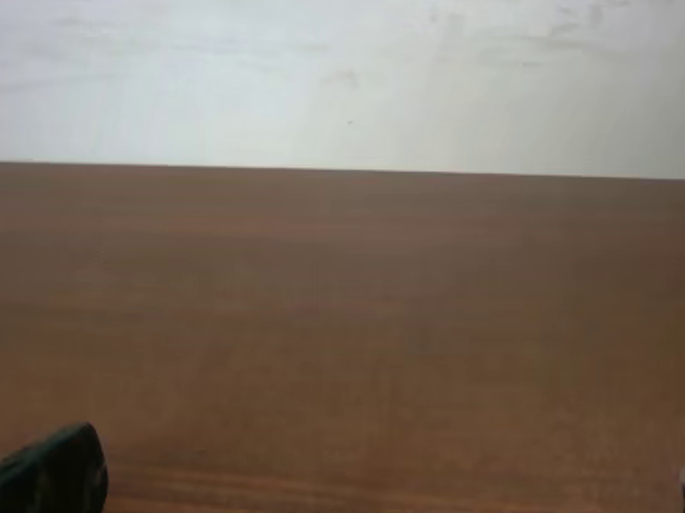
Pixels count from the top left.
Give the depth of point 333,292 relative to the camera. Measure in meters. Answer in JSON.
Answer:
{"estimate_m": 0.437}
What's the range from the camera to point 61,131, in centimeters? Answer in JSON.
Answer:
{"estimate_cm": 65.2}
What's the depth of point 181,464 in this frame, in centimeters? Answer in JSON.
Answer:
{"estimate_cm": 31.0}
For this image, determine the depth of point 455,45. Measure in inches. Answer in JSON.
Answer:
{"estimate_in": 21.6}
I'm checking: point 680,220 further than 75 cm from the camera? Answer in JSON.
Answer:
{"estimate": false}
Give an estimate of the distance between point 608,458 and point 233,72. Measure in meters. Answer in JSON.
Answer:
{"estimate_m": 0.476}
